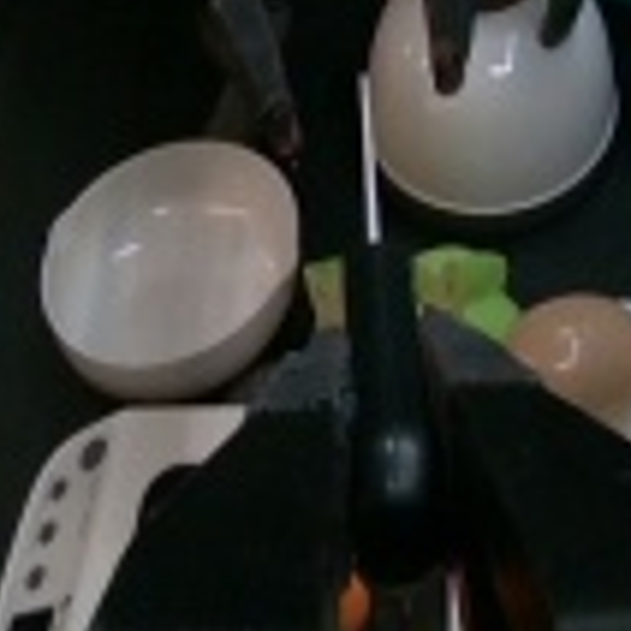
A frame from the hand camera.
Query: Which one is deeper in the image, the white kettle at 503,74 or the spot at 241,562?
Result: It's the white kettle at 503,74.
Query: How far apart are the white kettle at 503,74 and the spot at 241,562 in real space, point to point? [cm] Round it.
Result: They're about 33cm apart.
Query: Which would the camera see as farther away: the spot at 532,497 or the spot at 187,92?
Result: The spot at 187,92 sits farther back.
Query: How far does the spot at 628,419 lie from the point of view of this shot? [cm] Round it.
Result: About 33cm from the camera.
Query: Report the point-to-point distance between the spot at 193,580 and the spot at 628,580. [cm] Round it.
Result: Somewhere around 4cm.
Query: what depth is the spot at 628,580 at
[cm] Round it.
Result: That's 8cm.
Query: How do the spot at 497,62 and the spot at 193,580 compare, which is closer to the camera?
Result: The spot at 193,580 is closer.
Query: What's the straight distance from the spot at 532,497 over to the spot at 187,92? [cm] Round it.
Result: Somewhere around 46cm.
